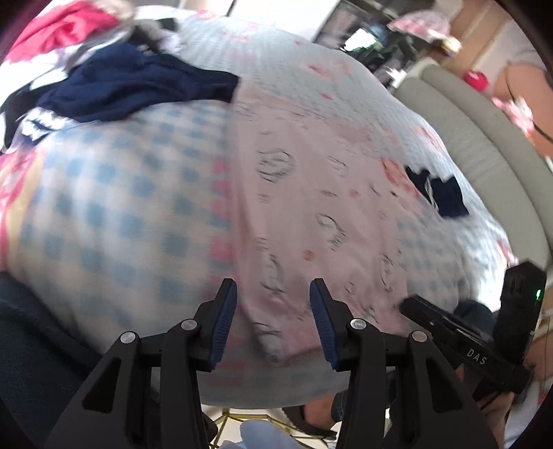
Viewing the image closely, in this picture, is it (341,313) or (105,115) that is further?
(105,115)

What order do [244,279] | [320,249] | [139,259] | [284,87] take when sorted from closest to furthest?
1. [139,259]
2. [244,279]
3. [320,249]
4. [284,87]

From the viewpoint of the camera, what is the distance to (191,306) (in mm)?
112

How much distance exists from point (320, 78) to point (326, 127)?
45.3 centimetres

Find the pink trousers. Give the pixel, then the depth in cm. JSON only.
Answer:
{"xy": [304, 207], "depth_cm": 17.9}

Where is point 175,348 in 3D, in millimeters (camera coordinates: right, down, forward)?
(-33, 41, 60)

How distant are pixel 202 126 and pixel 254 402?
24.1 centimetres

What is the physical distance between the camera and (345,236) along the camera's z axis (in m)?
0.178

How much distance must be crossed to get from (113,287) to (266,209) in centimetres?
12.2

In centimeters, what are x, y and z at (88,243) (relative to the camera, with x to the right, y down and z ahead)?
(-11.2, 0.9, 9.4)

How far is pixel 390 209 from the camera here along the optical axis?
0.250 meters

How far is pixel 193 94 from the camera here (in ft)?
0.696

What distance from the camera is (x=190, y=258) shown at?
124 mm

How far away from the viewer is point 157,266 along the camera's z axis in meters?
0.112

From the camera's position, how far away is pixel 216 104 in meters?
0.226

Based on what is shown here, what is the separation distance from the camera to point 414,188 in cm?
35.1

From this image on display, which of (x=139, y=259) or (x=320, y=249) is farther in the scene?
(x=320, y=249)

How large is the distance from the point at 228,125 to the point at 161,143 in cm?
8.1
